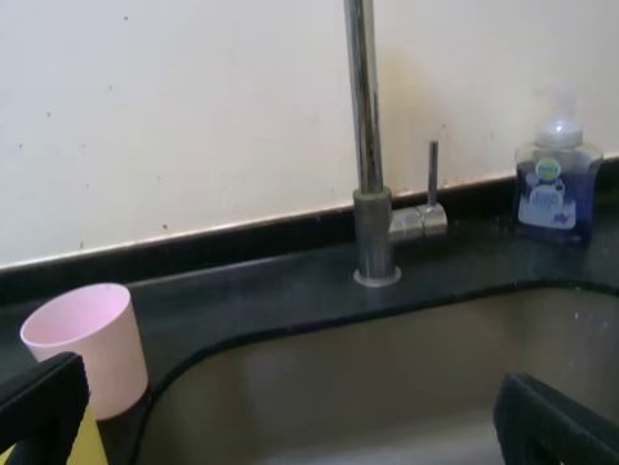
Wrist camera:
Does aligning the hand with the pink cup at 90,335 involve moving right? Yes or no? no
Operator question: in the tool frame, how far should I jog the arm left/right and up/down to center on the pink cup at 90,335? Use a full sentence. To line the gripper up with the pink cup at 90,335 in its own frame, it should move 5.6 in left and 4.9 in down.
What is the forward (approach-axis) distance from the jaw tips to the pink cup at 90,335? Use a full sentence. Along where the gripper points, the separation between its tips and the pink cup at 90,335 is 6.1 in.
